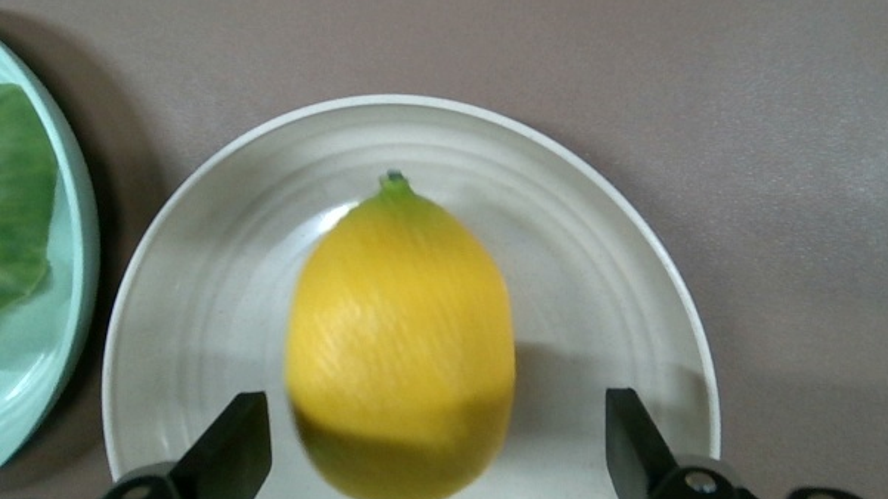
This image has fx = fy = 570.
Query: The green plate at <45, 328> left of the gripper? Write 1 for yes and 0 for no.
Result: 1
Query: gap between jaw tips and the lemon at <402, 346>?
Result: approx. 0.042 meters
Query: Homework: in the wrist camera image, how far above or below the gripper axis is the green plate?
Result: up 0.006 meters
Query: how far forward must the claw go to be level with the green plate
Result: approx. 0.039 meters
